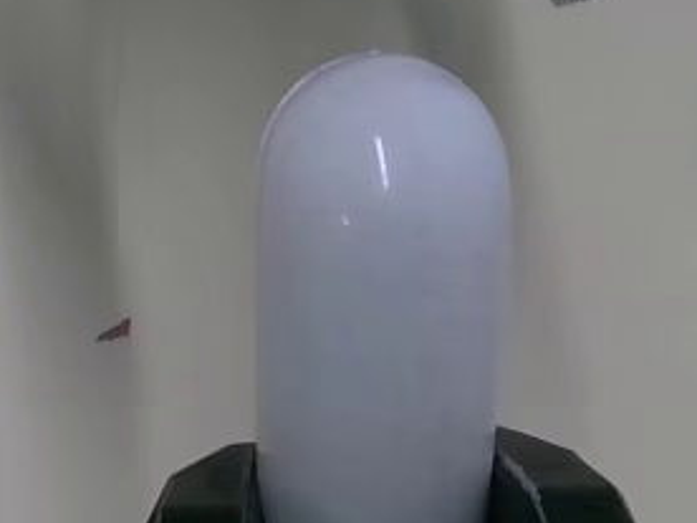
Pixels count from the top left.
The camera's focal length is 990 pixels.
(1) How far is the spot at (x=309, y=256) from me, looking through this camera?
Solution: 78 mm
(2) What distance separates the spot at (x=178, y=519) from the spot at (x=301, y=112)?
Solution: 34 mm
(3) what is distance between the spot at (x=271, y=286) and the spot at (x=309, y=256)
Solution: 5 mm
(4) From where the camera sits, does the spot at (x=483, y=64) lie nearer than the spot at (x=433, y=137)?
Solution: No
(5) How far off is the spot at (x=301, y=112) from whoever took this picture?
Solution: 80 mm
